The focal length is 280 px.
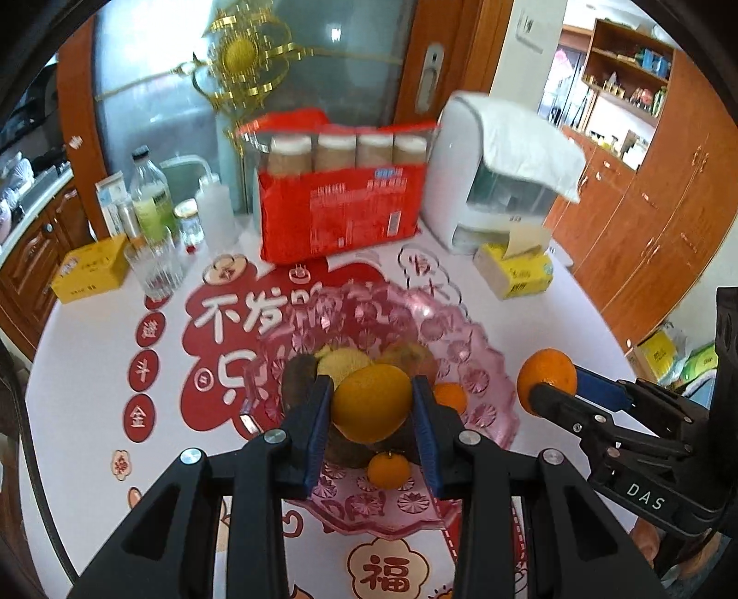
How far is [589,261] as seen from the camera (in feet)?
4.852

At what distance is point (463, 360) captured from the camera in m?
0.319

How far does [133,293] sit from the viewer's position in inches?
13.87

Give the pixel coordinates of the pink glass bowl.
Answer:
[480,369]

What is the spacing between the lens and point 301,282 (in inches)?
16.44

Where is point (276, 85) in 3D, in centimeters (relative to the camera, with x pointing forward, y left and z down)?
(36.0, 15.9, -39.7)

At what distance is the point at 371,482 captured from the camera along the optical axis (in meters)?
0.225

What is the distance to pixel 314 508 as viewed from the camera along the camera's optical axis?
0.178 metres

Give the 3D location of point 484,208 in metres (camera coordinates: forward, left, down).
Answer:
(0.427, -0.197, -0.175)

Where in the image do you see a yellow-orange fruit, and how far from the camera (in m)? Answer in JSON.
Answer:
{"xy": [371, 401], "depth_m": 0.102}

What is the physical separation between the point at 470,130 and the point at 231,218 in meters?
0.413

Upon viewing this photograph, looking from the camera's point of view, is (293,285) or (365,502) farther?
(293,285)

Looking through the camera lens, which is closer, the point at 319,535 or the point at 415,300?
the point at 319,535

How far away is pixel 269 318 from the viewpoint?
36.9 centimetres

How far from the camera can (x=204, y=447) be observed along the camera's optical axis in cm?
24.6

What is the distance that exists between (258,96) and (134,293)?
0.398 metres

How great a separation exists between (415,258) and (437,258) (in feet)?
0.141

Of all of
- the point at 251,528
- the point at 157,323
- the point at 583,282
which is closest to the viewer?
the point at 251,528

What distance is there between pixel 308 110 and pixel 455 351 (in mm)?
378
